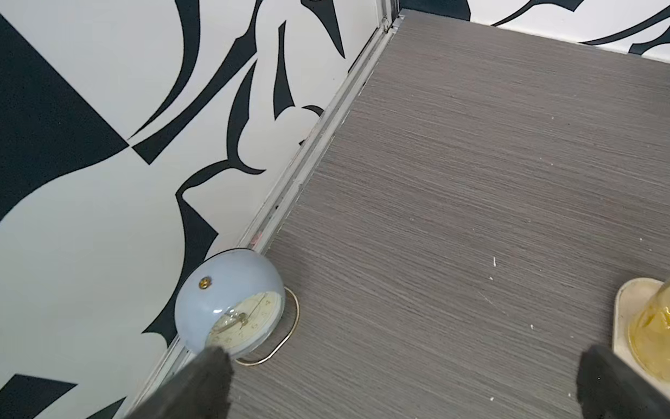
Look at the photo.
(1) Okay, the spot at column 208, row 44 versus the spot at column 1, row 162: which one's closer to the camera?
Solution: The spot at column 1, row 162
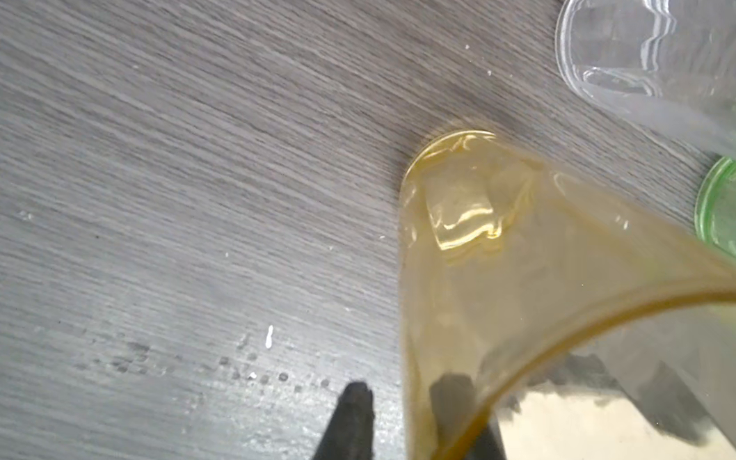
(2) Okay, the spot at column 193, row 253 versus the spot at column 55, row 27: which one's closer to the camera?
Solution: The spot at column 55, row 27
